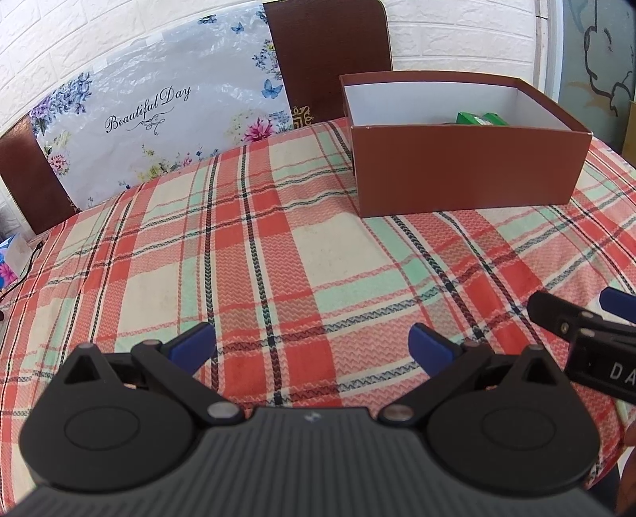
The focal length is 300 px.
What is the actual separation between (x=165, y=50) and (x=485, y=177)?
479 millimetres

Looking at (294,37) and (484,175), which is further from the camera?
(294,37)

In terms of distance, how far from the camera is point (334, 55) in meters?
0.419

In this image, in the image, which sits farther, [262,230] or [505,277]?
[262,230]

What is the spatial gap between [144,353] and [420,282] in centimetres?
20.8

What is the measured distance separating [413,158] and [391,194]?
0.045 m

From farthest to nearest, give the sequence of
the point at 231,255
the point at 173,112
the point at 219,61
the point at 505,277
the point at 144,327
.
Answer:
the point at 173,112, the point at 219,61, the point at 231,255, the point at 144,327, the point at 505,277

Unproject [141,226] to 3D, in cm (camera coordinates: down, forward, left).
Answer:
(-4.1, 35.9, 23.0)

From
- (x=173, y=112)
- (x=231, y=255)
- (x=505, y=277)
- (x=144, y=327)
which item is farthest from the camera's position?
(x=173, y=112)

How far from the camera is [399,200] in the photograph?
28.1 centimetres

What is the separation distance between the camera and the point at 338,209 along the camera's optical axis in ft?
1.024

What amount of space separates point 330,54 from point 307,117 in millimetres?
123

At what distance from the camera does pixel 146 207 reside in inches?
15.39

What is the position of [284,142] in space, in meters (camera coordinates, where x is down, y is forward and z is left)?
(-0.177, 0.439, 0.039)

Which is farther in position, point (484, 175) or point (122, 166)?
point (122, 166)

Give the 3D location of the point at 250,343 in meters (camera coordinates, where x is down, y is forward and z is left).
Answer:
(0.066, 0.218, 0.045)

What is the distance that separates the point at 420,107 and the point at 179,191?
1.213ft

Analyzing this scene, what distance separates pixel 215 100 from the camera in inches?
16.71

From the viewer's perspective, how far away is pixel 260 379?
0.195 meters

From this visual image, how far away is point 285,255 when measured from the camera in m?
0.278

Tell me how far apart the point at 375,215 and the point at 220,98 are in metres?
0.331

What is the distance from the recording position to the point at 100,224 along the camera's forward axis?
39.2 centimetres

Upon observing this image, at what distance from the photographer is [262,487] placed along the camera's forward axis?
3.9cm
